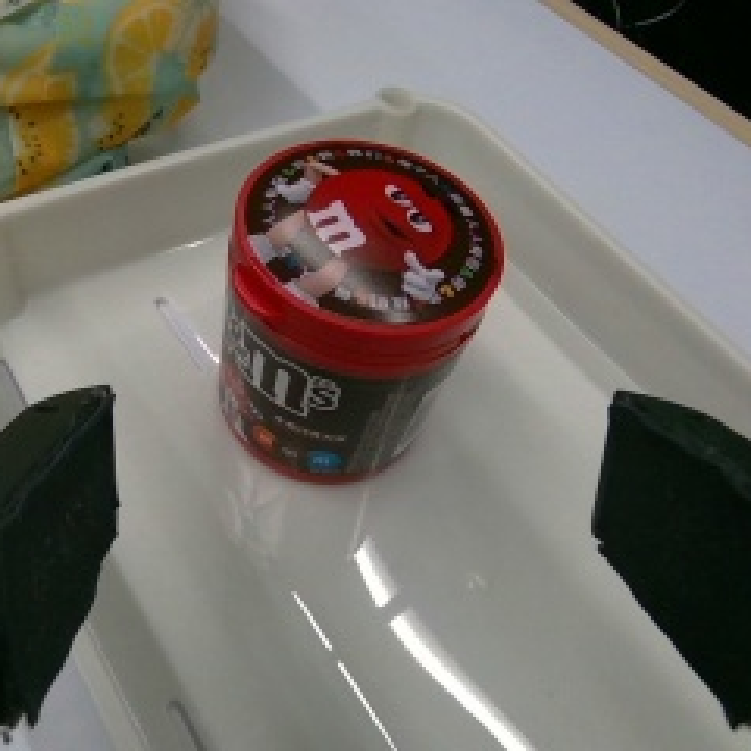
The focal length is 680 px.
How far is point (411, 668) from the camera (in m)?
0.179
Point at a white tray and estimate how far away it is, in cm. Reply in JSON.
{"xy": [398, 611], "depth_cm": 18.7}
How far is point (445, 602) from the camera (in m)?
0.191
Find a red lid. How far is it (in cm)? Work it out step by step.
Location: (367, 245)
Endpoints: (233, 255), (502, 255)
Size in pixels = 502 - 233 = 269 px
True size: about 6.3 cm
Depth = focal length * true size / size in pixels = 680 * 6.3 / 269 = 15.9 cm
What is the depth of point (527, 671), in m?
0.182
